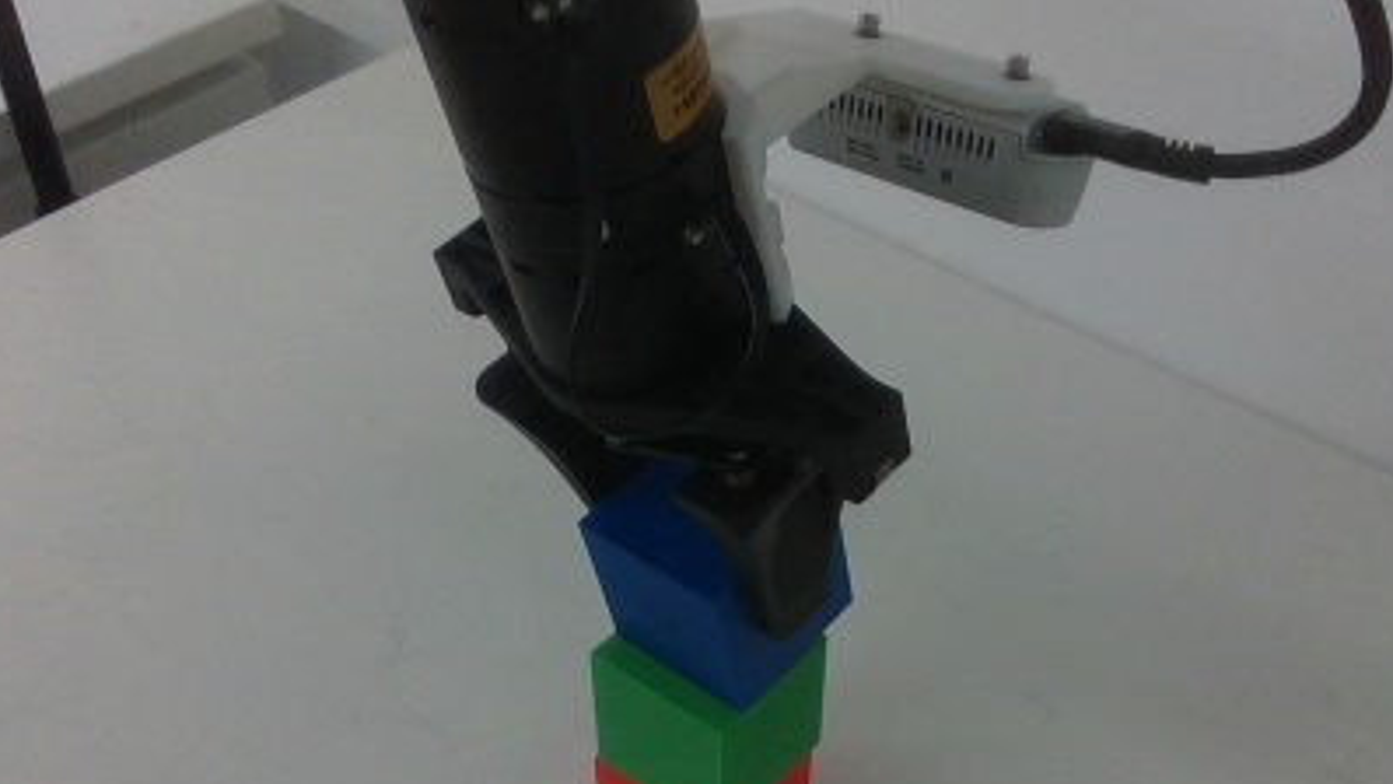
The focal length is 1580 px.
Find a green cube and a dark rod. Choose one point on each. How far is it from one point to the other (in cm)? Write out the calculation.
Green cube: pixel (708, 754), depth: about 44.7 cm
Dark rod: pixel (15, 103), depth: about 78.9 cm
Gap across the image: about 45.9 cm
Depth gap = 78.9 - 44.7 = 34.2 cm
Total distance = sqrt(gap across the image^2 + depth gap^2) = sqrt(45.9^2 + 34.2^2) = 57.2 cm
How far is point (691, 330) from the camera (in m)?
0.34
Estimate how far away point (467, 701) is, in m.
0.57
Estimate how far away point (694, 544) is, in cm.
40.9
